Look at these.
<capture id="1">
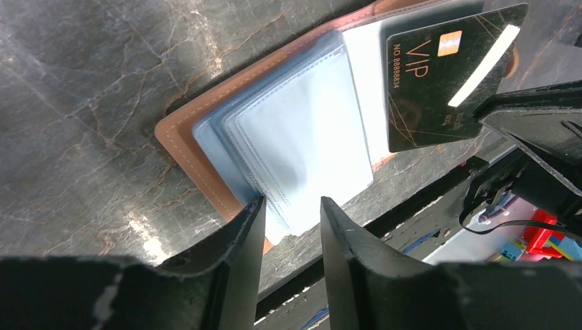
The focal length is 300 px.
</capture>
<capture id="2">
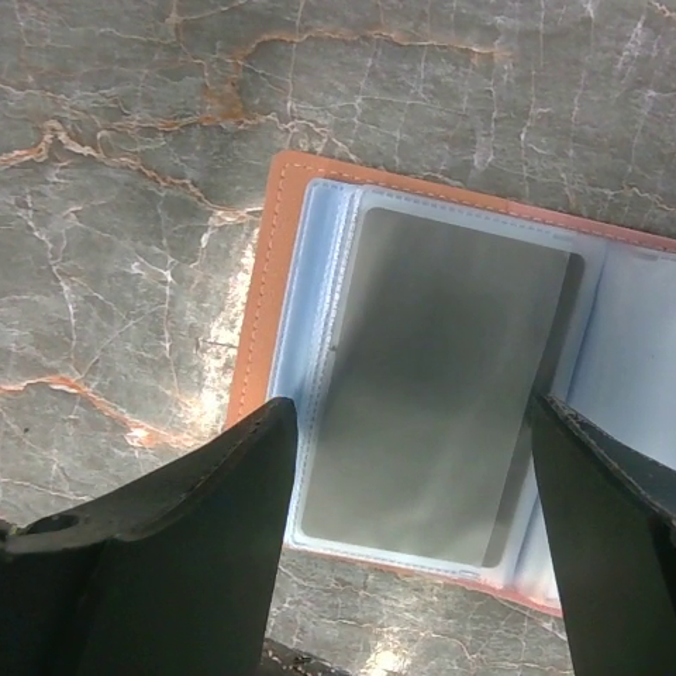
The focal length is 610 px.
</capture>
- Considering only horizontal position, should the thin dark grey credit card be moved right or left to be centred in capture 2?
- Left.
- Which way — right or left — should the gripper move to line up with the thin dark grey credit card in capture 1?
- Right.
